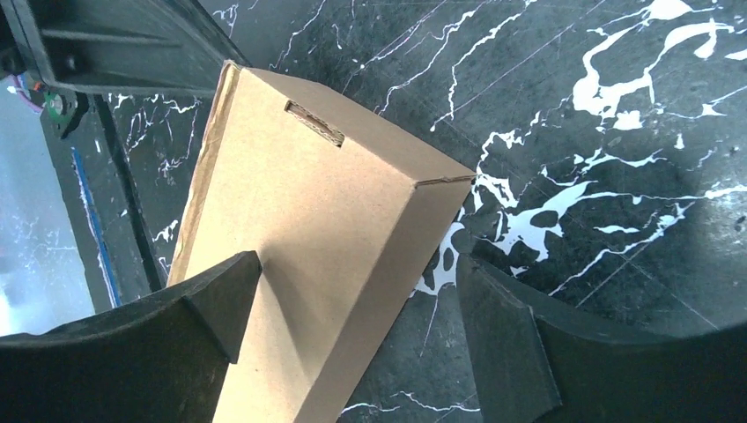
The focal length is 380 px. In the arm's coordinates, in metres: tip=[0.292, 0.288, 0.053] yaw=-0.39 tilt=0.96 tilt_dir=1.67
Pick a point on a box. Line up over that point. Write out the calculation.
Box: at (322, 189)
Going straight down, the gripper lands at: (354, 260)
Offset right in the image: about 0.002 m
Offset up in the image: about 0.028 m
Image right, in the arm's axes = (cos(yaw), sin(yaw)) = (cos(-0.39), sin(-0.39)) = (0.925, -0.380)
Image up, in the arm's axes = (-sin(yaw), cos(yaw)) = (0.380, 0.925)
Move = offset right * image right + offset up * image up = 0.002 * (0.925, -0.380) + 0.028 * (0.380, 0.925) = (0.012, 0.025) m
Target = tip + move = (0.292, 0.288) + (0.012, 0.025) = (0.304, 0.313) m
Length of the move = sqrt(0.012^2 + 0.025^2) = 0.028 m
Lined up before moving (within 0.02 m)? 0.028 >= 0.02, so no
